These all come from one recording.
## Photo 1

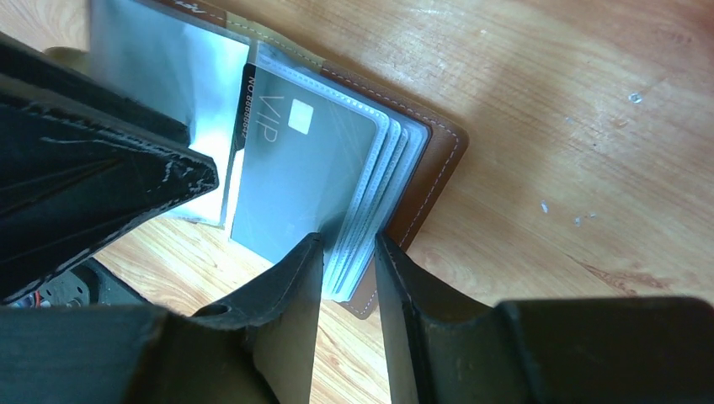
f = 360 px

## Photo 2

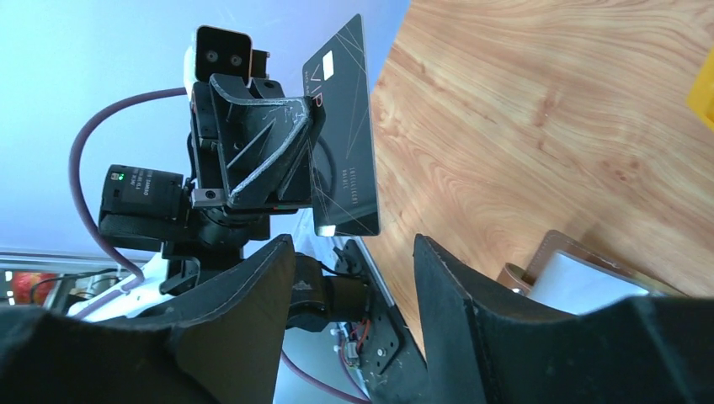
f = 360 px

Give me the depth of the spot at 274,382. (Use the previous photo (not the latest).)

6.6 centimeters, roughly.

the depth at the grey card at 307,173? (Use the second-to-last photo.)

13.8 centimeters or so.

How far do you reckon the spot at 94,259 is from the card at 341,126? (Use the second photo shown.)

71.8 centimeters or so.

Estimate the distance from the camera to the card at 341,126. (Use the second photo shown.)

Roughly 15.3 centimeters.

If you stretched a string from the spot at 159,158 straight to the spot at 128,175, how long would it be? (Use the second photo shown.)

roughly 37.4 centimeters

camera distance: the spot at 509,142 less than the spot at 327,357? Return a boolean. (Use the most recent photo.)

true

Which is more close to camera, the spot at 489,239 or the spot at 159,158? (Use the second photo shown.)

The nearer one is the spot at 489,239.

